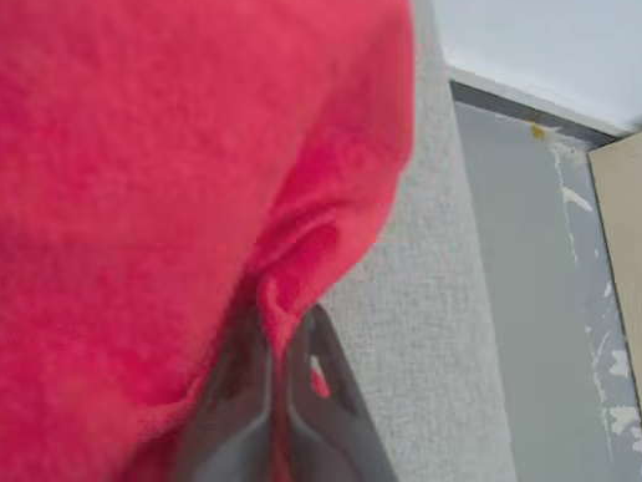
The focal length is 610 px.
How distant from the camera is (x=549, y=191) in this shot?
0.860 meters

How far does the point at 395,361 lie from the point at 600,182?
84.4cm

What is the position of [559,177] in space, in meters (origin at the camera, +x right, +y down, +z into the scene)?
(0.336, -0.089, 0.883)

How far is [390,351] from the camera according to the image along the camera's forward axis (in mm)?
168

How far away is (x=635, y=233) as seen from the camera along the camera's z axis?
2.840 ft

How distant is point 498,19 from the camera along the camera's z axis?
0.595 m

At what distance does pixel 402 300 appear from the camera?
0.581 ft

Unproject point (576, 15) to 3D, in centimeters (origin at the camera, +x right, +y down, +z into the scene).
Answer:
(24.1, -21.1, 60.1)

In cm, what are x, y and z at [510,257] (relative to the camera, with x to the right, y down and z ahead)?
(23.6, 2.1, 76.8)

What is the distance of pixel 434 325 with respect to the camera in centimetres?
18.3

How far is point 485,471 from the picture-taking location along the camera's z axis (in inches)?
6.93

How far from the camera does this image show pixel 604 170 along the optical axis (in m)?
0.911

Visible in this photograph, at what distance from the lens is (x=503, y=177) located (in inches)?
31.83
